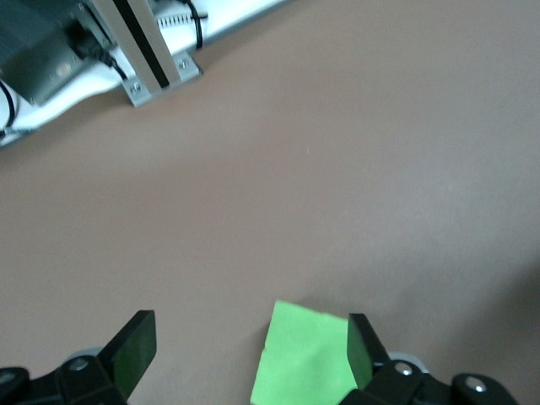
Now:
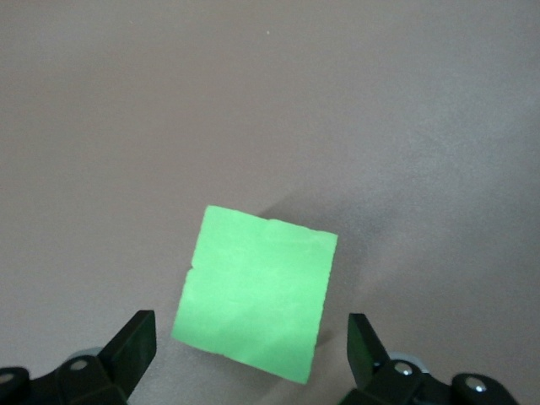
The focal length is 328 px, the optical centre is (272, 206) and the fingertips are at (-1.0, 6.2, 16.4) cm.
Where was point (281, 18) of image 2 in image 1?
[317, 139]
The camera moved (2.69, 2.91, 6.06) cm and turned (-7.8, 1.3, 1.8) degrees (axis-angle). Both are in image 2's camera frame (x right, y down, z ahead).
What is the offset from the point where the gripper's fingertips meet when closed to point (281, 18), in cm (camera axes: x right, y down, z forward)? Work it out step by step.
Match in image 1: (317, 139)
Lens distortion: small
With the camera's turn undone = (317, 139) rotated by (7.8, -1.3, -1.8) degrees = (308, 90)
Parallax in y = 90 − 18 = 72 px
Pixels from centre = 90 − 206 = -116 px
Depth = (focal length × move down − pixels from centre × move ahead) ÷ parallax = (328 × 2.91 − (-116) × 6.06) ÷ 72 = (954.48 − (-702.96)) ÷ 72 = 1657.44 ÷ 72 = 23.0 cm
Right of the camera ≈ 0.6 cm
Down from the camera ≈ -13.3 cm
From the fingertips = (right, down, depth) − fingertips = (0.6, -13.3, 23.0) − (-1.0, 6.2, 16.4) = (1.6, -19.5, 6.6) cm
Between the fingers? no
